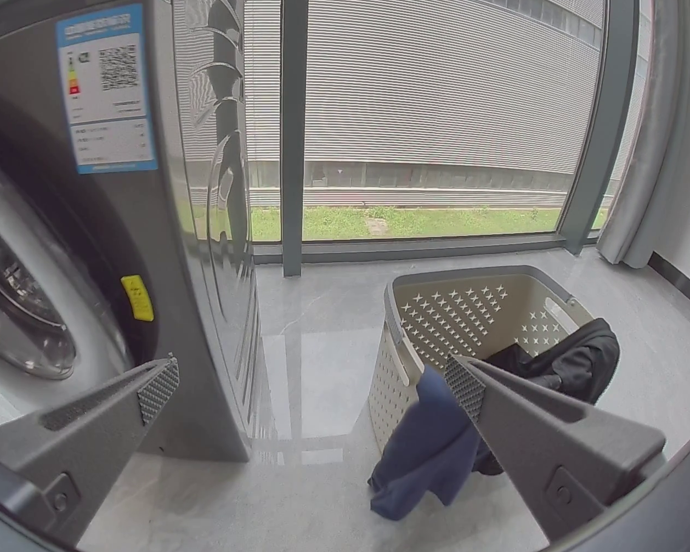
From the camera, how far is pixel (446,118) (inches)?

37.0 inches or so.

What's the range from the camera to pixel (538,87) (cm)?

About 91.7 centimeters from the camera.

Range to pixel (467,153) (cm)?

That's 104.5 centimeters.

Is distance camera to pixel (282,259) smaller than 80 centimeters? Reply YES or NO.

NO.

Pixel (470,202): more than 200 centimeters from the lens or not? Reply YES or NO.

NO.

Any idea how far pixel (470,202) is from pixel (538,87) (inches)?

I'd say 23.1 inches.

